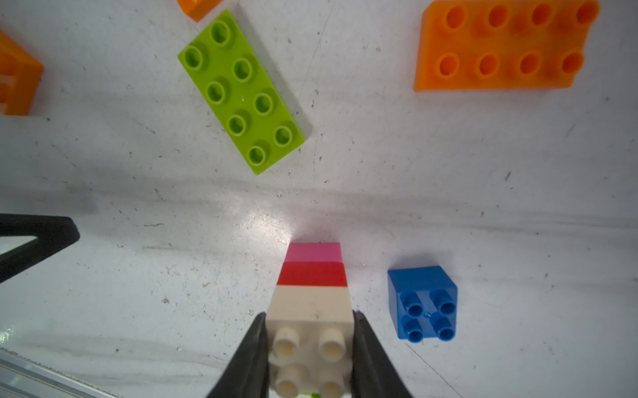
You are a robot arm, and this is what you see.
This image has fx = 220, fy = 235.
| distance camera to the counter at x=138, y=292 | 0.155 metres |
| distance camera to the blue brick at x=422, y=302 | 0.120 metres |
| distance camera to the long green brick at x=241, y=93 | 0.107 metres |
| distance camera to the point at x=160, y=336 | 0.164 metres |
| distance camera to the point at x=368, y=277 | 0.140 metres |
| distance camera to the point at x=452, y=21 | 0.094 metres |
